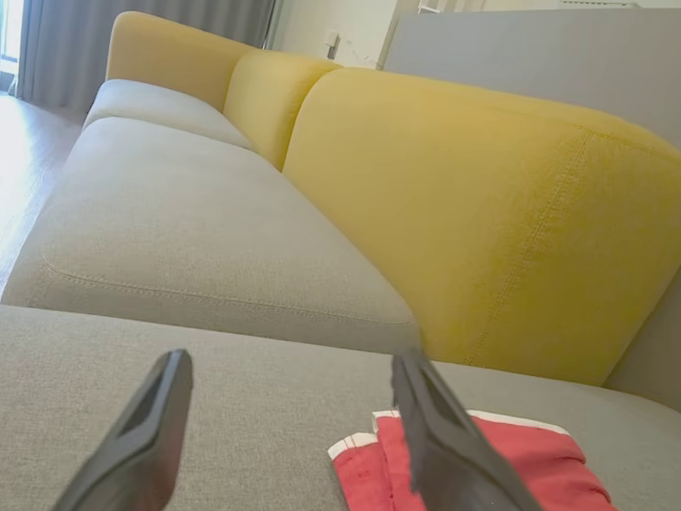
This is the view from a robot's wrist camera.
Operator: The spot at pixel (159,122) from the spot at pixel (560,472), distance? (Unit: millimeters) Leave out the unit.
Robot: 1636
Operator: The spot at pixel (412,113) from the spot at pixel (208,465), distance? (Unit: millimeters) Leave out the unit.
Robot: 867
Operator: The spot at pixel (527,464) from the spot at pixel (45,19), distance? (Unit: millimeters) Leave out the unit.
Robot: 3731
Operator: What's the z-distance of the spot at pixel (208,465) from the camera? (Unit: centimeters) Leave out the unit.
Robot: 27.7
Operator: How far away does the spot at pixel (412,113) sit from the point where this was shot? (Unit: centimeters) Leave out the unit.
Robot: 102.2
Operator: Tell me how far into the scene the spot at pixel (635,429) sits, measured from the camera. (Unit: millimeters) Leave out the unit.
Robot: 541
